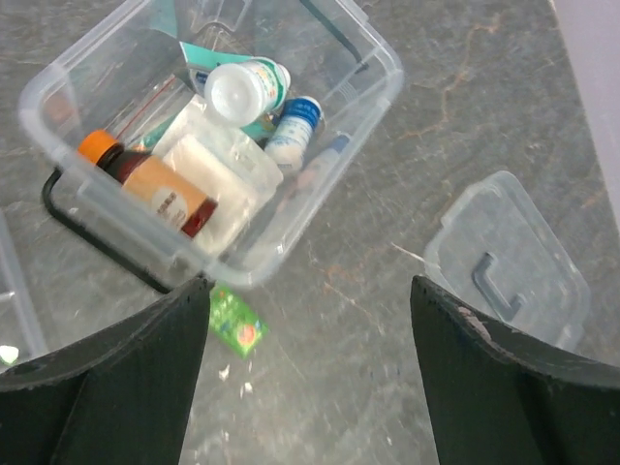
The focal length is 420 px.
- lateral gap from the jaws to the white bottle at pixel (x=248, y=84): left by 4.5 centimetres
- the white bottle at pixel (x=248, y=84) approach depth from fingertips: 20.2 centimetres
